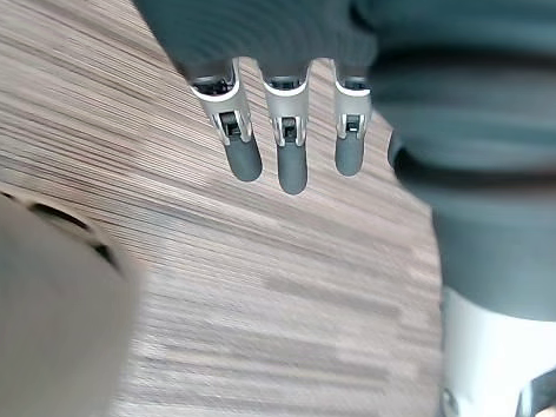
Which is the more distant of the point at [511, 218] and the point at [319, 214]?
When the point at [511, 218] and the point at [319, 214] are compared by camera distance, the farther is the point at [319, 214].
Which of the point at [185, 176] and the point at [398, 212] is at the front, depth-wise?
Comparing how far the point at [185, 176] and the point at [398, 212] are from the camera, the nearer is the point at [185, 176].
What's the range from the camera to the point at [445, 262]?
The distance between the camera and the point at [445, 262] comes out to 68 mm.
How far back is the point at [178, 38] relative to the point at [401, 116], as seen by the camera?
Compared with the point at [401, 116], the point at [178, 38] is farther from the lens by 28 mm.
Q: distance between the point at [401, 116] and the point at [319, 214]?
Straight-line distance, the point at [401, 116] to the point at [319, 214]: 599 mm.
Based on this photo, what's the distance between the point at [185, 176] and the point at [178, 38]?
The Euclidean distance from the point at [185, 176] to the point at [178, 38] measures 493 mm.
